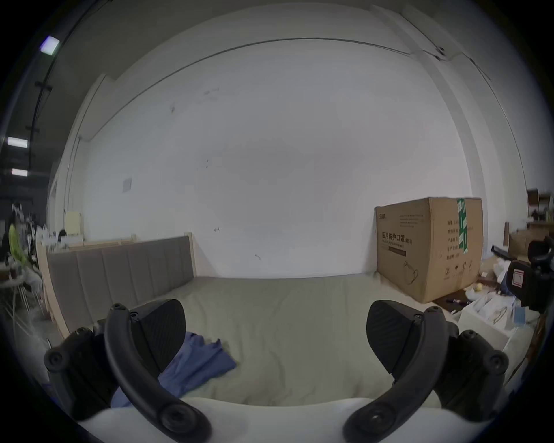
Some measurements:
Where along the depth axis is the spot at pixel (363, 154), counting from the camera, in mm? 1106 millimetres
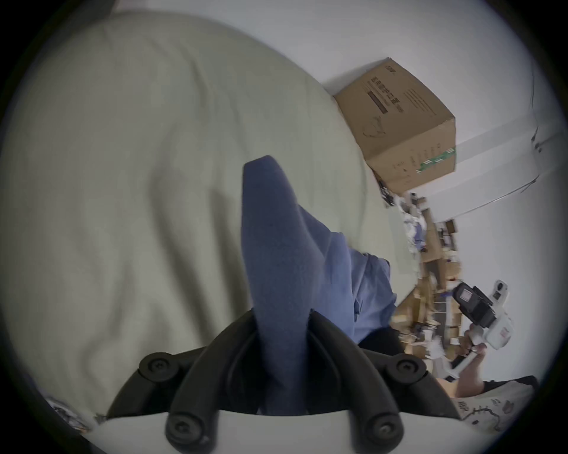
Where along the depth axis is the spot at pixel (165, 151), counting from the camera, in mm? 135 millimetres
